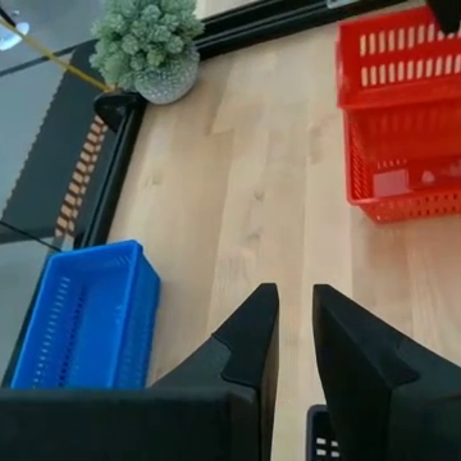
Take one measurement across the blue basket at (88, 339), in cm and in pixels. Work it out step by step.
True size ≈ 11.9 cm
Opposite edges: (35, 308), (153, 327)
Size in the image = √((153 - 35)² + (327 - 308)²) = 120 px
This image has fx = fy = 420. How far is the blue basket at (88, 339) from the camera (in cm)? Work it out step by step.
Distance = focal length · true size / size in the image = 420 · 11.9 / 120 = 41.6 cm
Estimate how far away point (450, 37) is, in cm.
30.9
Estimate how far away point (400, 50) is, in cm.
32.0
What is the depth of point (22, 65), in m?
2.87
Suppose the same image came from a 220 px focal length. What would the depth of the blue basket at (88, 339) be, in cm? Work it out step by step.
Distance = focal length · true size / size in the image = 220 · 11.9 / 120 = 21.8 cm
